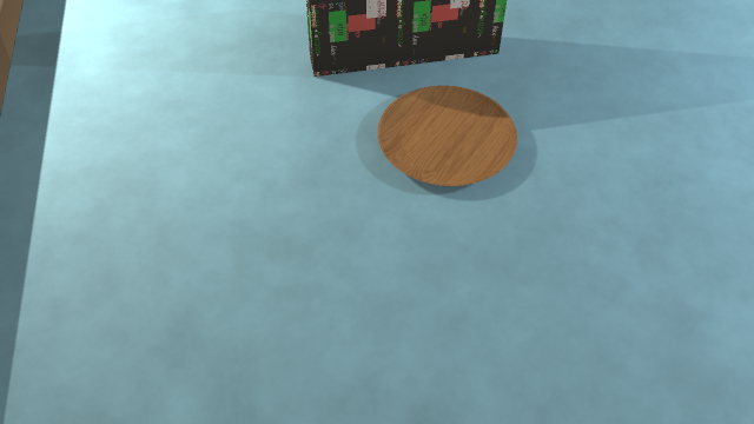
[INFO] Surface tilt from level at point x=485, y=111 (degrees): 18
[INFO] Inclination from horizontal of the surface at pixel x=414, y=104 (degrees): 18
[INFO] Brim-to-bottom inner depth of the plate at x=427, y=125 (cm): 0.8
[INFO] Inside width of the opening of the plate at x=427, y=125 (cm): 14.4
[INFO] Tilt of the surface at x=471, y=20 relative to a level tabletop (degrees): 90
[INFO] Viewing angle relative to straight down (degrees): 39
